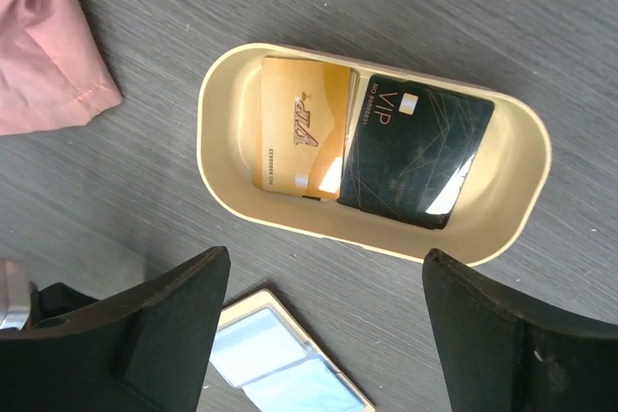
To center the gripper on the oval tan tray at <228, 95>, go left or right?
Left!

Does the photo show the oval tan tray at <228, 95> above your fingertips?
Yes.

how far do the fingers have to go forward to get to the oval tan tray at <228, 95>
It's 0.119 m.

